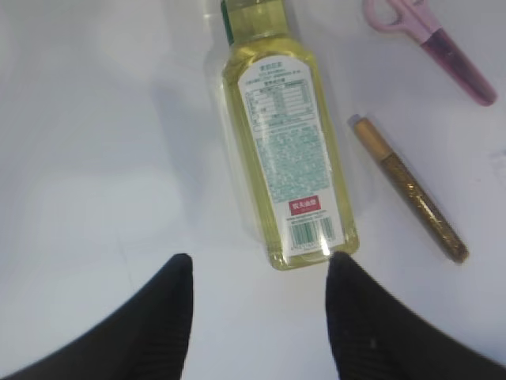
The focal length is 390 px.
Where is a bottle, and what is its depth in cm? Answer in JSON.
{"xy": [283, 128], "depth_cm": 23.0}
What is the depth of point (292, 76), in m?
0.230
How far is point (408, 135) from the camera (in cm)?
29.7
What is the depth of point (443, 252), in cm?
30.1
